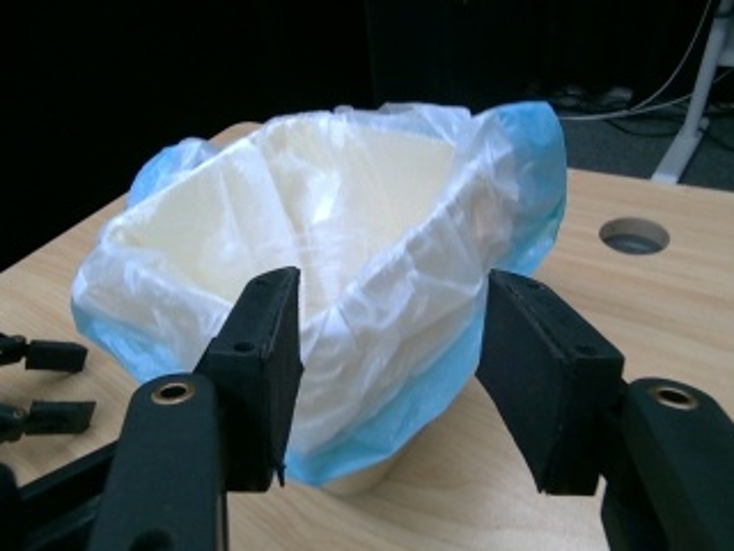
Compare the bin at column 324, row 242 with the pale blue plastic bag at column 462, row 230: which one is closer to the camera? the pale blue plastic bag
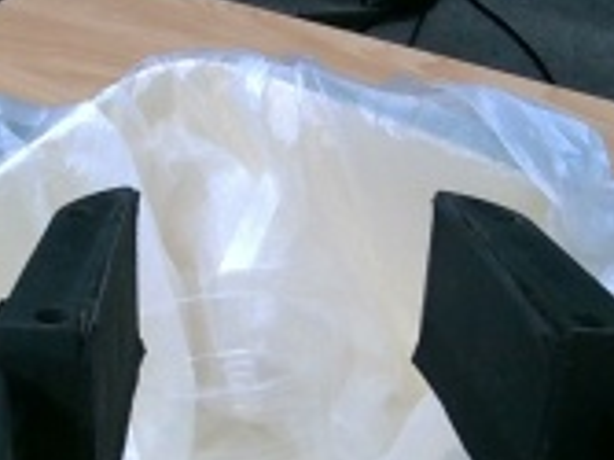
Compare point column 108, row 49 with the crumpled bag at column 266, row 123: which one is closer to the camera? the crumpled bag at column 266, row 123
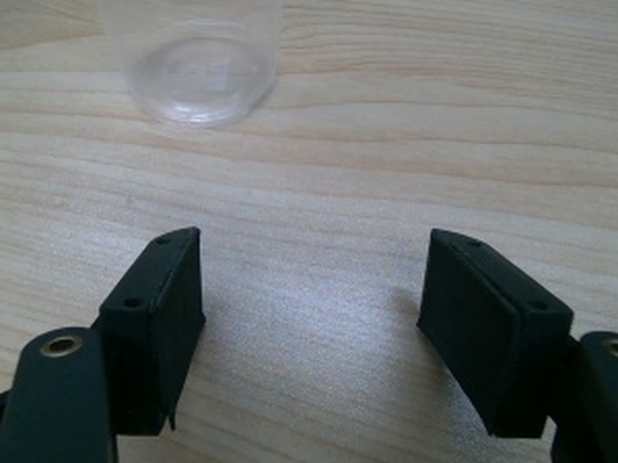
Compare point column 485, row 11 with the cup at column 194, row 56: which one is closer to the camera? the cup at column 194, row 56
